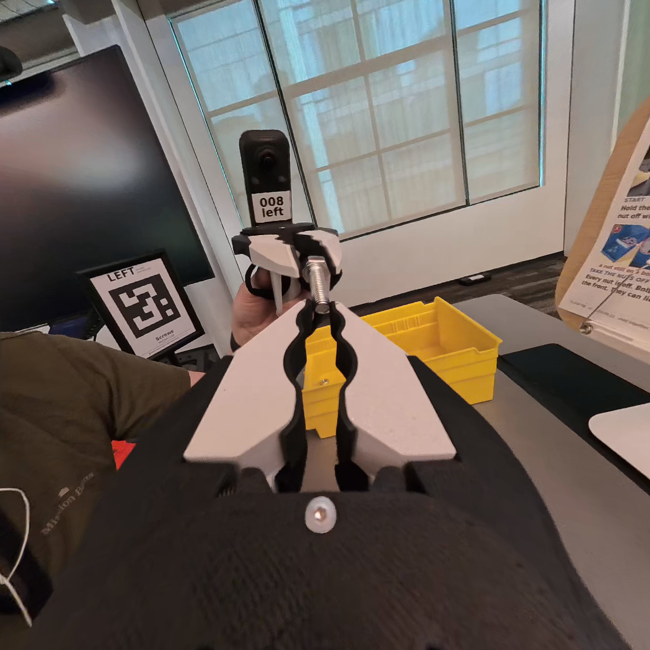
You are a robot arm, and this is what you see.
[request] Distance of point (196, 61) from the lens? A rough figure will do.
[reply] 233 cm
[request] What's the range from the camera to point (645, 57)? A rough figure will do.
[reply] 209 cm
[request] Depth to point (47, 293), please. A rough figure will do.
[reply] 144 cm
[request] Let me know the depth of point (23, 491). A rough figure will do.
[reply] 27 cm
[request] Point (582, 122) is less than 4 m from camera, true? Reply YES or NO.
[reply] YES
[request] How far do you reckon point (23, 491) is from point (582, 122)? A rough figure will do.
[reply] 382 cm
